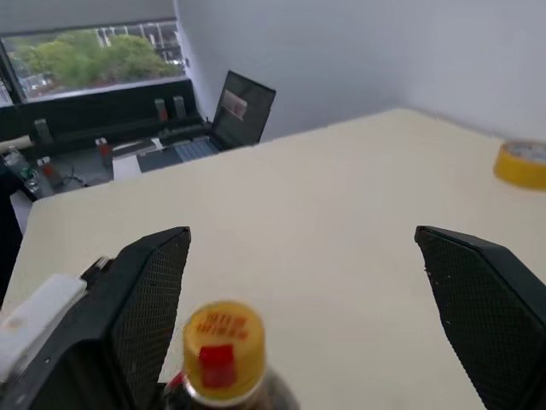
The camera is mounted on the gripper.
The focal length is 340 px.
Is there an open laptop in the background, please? Yes, there is an open laptop in the background.
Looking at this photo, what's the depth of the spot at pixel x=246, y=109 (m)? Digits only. 0.918
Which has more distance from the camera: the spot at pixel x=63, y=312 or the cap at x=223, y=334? spot at pixel x=63, y=312
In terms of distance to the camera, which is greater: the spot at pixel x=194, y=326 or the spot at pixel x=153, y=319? spot at pixel x=194, y=326
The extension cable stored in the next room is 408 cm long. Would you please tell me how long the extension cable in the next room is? The extension cable in the next room is 408 cm long.
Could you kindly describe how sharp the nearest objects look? Somewhat blurry and soft.
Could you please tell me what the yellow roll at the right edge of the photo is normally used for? It looks like a roll of tape, which is normally used for sticking or sealing things.
